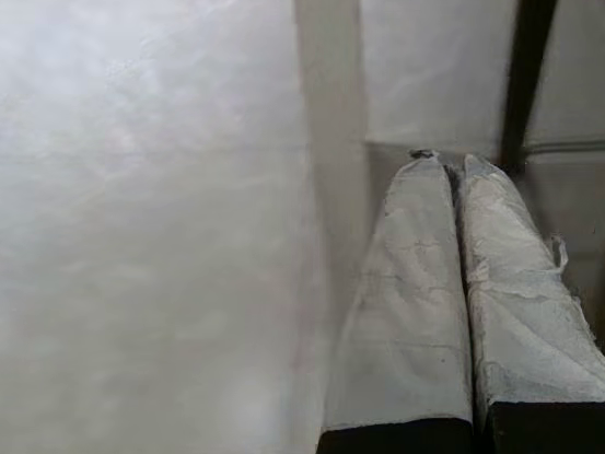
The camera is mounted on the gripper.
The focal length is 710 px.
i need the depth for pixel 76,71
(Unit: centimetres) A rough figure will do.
I'd say 150 centimetres.
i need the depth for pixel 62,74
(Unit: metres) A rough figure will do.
1.49 metres or so.
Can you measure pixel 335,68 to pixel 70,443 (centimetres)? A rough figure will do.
Looks like 64 centimetres.
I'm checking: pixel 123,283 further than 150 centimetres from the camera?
no
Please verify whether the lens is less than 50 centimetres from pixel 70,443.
no
